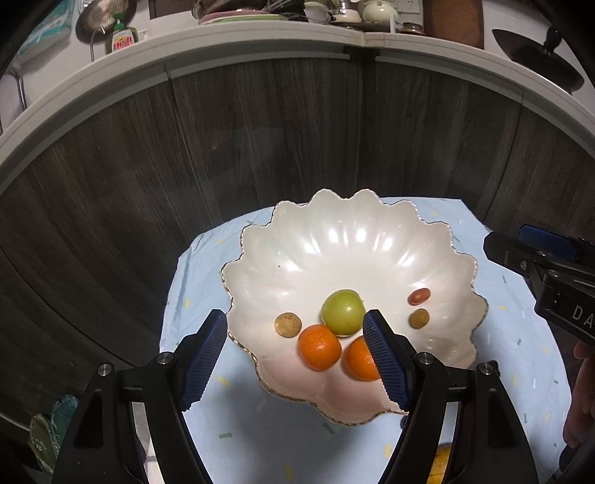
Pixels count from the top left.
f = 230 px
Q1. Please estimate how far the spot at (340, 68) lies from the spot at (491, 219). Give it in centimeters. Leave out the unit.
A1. 47.1

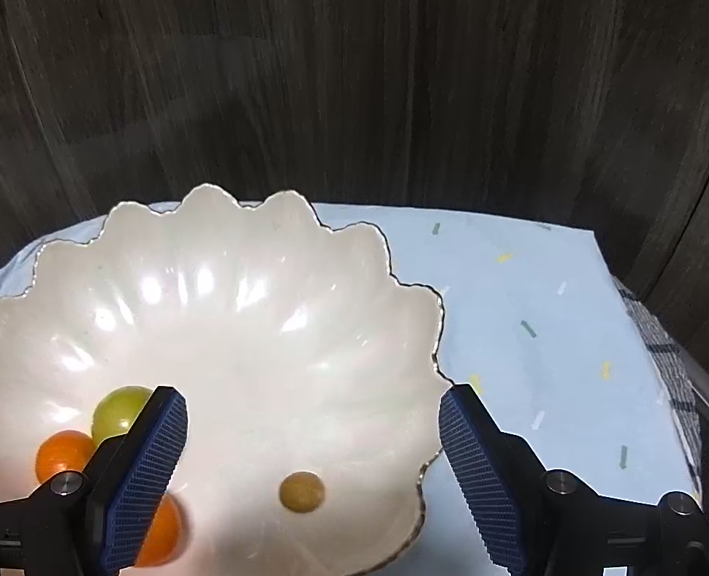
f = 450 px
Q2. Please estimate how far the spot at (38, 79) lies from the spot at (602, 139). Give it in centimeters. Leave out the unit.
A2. 51.4

